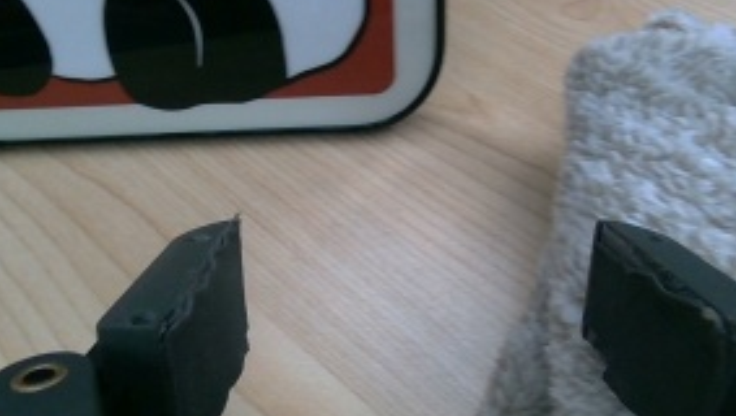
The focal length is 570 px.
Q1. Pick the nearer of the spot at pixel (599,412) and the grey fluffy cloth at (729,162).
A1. the spot at pixel (599,412)

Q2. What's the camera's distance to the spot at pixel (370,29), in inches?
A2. 6.1 inches

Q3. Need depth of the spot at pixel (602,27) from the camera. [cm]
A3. 19.5 centimetres

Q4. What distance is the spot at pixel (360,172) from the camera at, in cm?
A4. 17.6 centimetres

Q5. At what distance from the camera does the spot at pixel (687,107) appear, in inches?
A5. 4.5 inches

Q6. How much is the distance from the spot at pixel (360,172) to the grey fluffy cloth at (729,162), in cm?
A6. 9.9 centimetres

